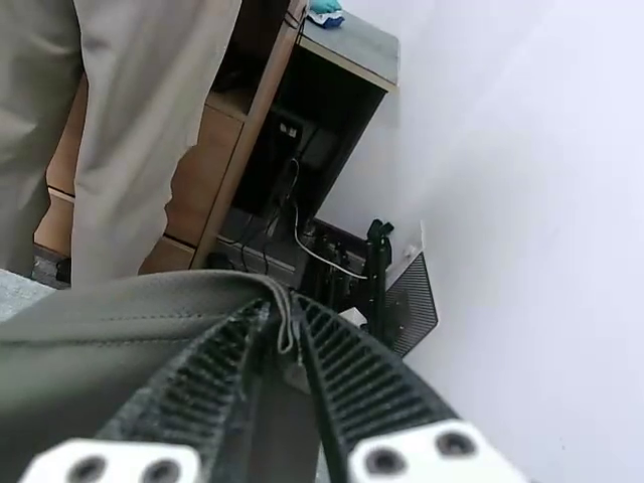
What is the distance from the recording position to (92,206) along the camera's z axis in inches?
23.76

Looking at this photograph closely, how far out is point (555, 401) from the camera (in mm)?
630

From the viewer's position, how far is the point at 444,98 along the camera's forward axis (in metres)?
1.220

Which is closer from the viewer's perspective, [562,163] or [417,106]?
[562,163]

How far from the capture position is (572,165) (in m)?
0.777

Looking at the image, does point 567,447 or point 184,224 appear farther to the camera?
point 184,224

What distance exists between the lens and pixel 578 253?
697 mm

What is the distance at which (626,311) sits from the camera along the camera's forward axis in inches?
22.98

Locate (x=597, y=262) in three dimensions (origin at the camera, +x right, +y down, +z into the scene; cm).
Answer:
(40.0, 3.8, 65.5)

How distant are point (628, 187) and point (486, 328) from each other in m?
0.323

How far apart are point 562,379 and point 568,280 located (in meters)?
0.150

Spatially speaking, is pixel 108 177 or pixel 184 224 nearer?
pixel 108 177

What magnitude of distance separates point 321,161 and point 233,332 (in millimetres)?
1275

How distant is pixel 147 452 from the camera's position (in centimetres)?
7.3

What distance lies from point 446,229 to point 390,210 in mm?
339

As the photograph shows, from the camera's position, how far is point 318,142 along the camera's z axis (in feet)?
4.315

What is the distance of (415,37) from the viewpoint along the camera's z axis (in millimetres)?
1303

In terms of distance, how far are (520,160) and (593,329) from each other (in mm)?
405

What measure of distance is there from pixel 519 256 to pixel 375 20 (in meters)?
0.881

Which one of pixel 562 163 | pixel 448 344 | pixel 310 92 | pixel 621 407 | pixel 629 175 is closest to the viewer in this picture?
pixel 621 407

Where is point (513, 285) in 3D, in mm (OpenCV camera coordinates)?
(344, 87, 802)

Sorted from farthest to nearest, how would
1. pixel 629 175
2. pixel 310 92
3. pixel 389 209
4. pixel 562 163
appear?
pixel 389 209 → pixel 310 92 → pixel 562 163 → pixel 629 175

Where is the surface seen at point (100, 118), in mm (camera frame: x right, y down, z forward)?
(-252, -137, 536)
